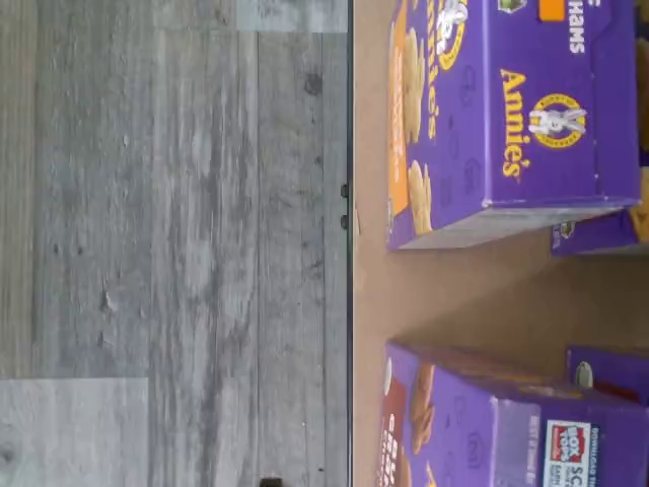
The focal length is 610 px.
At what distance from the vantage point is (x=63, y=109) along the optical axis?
437 mm

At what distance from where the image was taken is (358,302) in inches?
14.69

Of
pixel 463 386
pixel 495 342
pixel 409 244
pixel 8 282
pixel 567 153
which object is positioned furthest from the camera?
pixel 8 282

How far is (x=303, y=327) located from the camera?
439mm

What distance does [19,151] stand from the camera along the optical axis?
433 millimetres

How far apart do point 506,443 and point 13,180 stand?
1.284ft

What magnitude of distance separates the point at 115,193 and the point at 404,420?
0.27 metres

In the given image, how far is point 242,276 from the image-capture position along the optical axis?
0.44 m

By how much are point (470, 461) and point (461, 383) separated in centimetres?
2.6

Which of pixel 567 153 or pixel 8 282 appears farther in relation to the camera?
pixel 8 282

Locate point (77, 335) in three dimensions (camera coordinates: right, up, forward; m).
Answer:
(-0.178, -0.056, 0.428)

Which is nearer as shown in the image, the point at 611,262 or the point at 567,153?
the point at 567,153

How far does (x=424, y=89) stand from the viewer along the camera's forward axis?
0.813 feet

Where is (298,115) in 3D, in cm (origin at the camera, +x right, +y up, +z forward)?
(-2.5, 10.2, 44.7)

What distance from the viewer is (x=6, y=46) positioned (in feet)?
1.43

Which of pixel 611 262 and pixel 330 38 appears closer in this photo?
pixel 611 262

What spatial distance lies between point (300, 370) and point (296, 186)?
13.3 cm

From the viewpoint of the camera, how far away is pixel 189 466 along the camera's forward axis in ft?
1.40

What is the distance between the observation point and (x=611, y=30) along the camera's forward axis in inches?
7.05

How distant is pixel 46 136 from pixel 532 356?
36.0cm

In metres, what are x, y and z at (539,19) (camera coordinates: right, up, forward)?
(0.060, 0.068, 0.179)

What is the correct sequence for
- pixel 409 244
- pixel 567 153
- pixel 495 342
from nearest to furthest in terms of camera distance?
pixel 567 153 < pixel 409 244 < pixel 495 342

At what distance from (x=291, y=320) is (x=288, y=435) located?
0.08 metres
